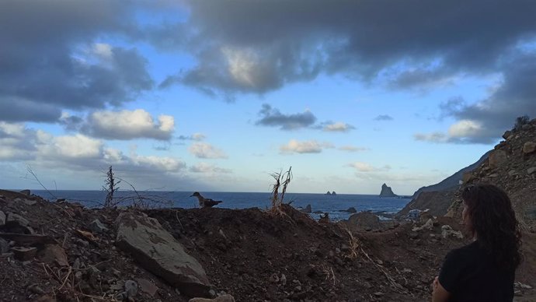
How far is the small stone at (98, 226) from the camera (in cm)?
599.6
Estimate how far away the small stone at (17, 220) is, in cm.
506.2
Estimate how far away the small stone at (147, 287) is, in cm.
513.7
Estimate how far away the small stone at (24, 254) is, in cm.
455.9
